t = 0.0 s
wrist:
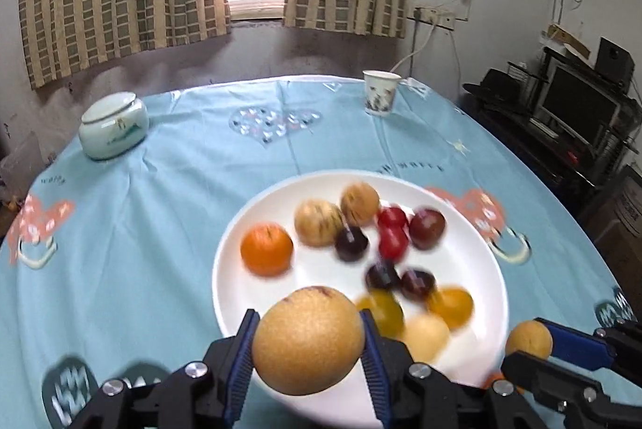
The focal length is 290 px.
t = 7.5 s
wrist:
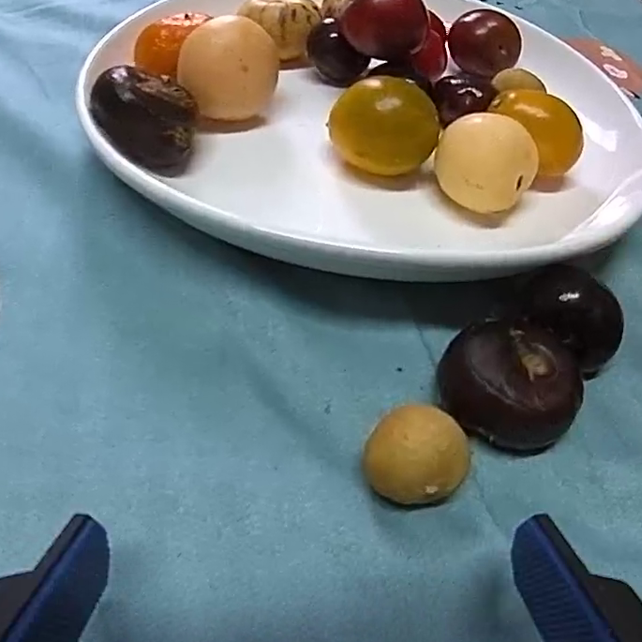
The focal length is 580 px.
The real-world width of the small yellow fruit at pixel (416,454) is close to 26 mm.
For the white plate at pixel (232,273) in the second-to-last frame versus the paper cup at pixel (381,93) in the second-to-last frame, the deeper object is the paper cup.
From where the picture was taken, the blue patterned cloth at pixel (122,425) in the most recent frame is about 154 mm away.
